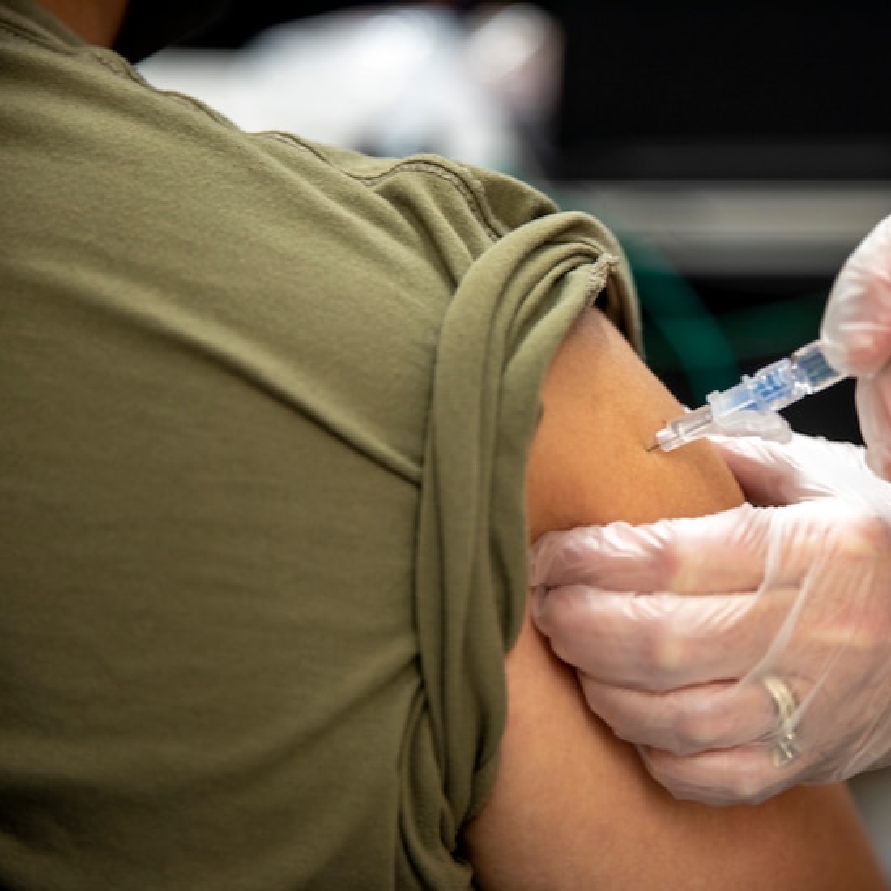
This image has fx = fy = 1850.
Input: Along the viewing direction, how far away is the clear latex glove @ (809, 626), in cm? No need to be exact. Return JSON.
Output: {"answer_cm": 54}
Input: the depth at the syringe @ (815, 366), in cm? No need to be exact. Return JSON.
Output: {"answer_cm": 53}
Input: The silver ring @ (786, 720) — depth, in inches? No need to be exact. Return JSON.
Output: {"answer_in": 21}
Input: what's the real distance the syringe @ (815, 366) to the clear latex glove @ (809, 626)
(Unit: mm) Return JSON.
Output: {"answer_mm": 75}
